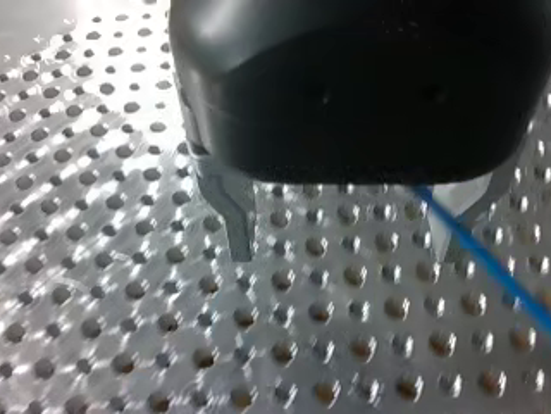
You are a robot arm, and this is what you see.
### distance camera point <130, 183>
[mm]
Around 237 mm

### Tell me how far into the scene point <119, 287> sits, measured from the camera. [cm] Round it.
Around 21 cm

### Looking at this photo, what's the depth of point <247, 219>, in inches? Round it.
Around 6 in

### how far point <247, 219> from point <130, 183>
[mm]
Around 100 mm

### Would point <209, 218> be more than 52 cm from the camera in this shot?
No

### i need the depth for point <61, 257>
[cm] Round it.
Around 22 cm

